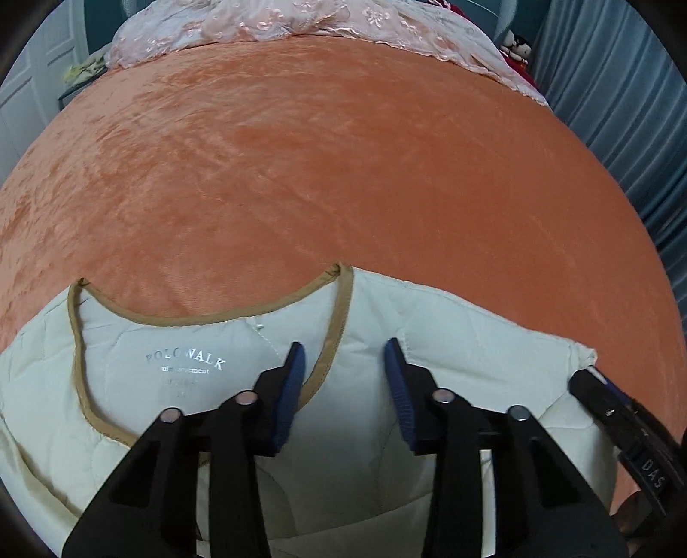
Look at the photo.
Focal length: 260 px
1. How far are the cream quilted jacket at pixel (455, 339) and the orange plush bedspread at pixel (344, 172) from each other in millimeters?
around 145 millimetres
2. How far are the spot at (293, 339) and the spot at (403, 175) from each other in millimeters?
around 157 millimetres
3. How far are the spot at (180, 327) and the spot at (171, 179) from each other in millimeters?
around 132 millimetres
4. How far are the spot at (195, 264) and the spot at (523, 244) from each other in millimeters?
around 248 millimetres
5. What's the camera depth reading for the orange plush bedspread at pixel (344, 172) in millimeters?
around 193 millimetres
